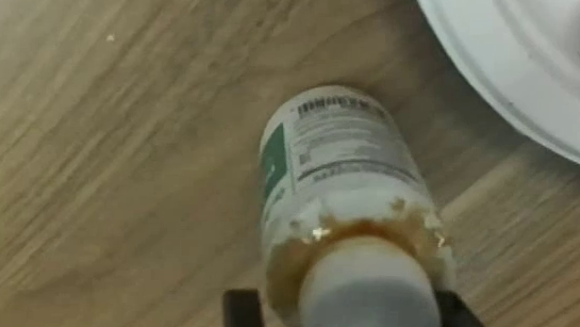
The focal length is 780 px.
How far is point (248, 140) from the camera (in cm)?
23.4
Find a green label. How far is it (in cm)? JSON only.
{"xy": [276, 148], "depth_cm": 20.7}
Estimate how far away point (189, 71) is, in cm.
22.4
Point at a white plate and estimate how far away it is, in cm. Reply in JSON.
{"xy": [568, 18], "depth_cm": 21.1}
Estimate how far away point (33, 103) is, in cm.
22.9
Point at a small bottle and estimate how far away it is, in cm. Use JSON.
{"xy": [355, 249], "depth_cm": 15.5}
